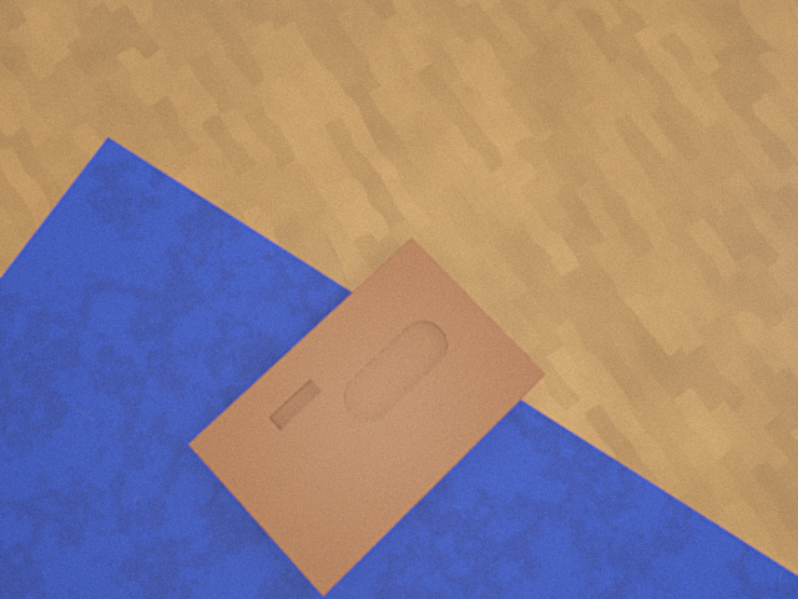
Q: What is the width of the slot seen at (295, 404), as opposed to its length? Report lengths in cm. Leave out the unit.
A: 1.0
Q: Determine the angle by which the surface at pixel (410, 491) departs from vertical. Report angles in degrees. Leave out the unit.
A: 90
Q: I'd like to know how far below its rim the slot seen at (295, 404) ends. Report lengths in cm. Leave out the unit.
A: 0.5
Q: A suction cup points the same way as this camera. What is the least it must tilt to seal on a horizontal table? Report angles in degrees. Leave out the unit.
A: 10
